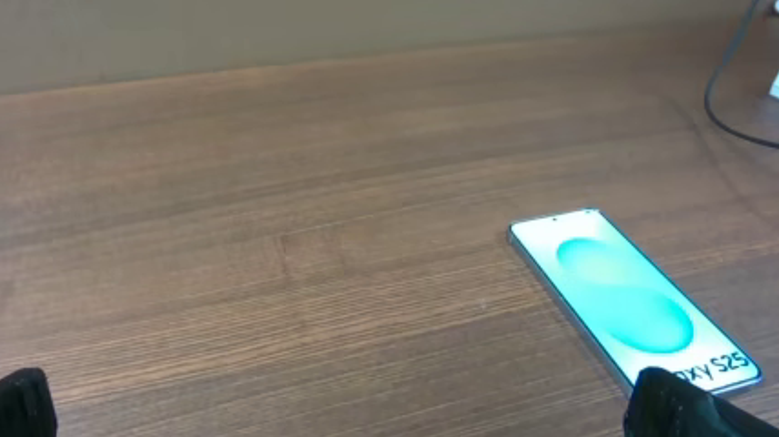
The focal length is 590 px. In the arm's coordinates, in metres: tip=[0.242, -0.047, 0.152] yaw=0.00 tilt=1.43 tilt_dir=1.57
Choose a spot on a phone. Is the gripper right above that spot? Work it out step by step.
Phone: pixel (632, 314)
Going straight down, the gripper lands: below the picture
Gap right in the picture ≈ 0.160 m
Gap up in the picture ≈ 0.171 m
Picture right, in the arm's axes = (cos(yaw), sin(yaw)) = (cos(0.00), sin(0.00)) = (1.000, 0.000)
Picture up, in the arm's axes = (-sin(yaw), cos(yaw)) = (0.000, 1.000)
Move = gap right · picture right + gap up · picture up = 0.160 · (1.000, 0.000) + 0.171 · (0.000, 1.000) = (0.160, 0.171) m
Target = tip + move = (0.242, -0.047) + (0.160, 0.171) = (0.402, 0.124) m
Distance to move = √(0.160² + 0.171²) = 0.234 m
Lined up (within 0.02 m)? 0.234 ≥ 0.02, so no
